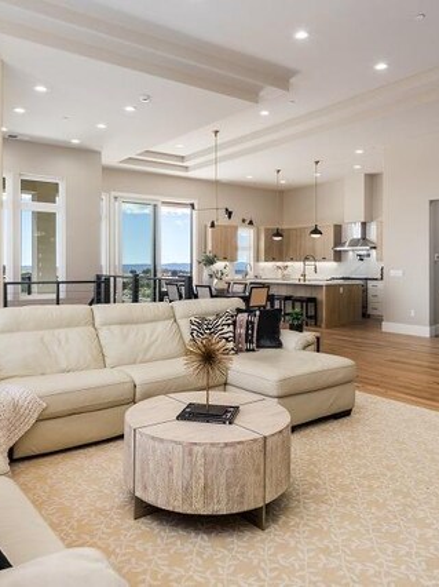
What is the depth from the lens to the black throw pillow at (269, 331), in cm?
452.7
